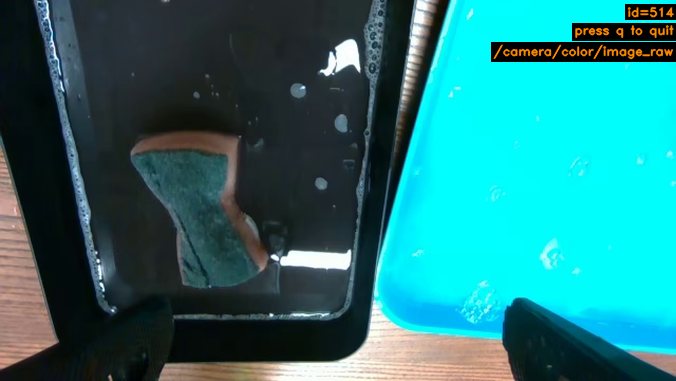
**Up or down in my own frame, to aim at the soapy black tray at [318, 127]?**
up

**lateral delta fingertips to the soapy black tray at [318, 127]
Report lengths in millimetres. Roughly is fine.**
left 12 millimetres

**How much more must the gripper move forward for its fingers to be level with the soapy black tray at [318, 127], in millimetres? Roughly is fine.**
131 millimetres

